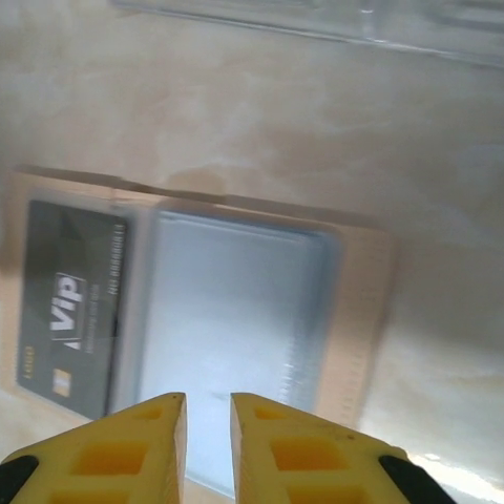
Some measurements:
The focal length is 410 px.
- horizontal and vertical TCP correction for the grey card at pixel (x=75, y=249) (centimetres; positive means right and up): [-5.3, 0.3]
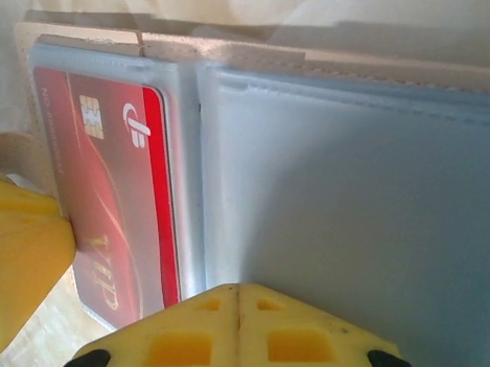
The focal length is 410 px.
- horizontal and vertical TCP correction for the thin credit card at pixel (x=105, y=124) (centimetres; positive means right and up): [-3.5, 3.3]
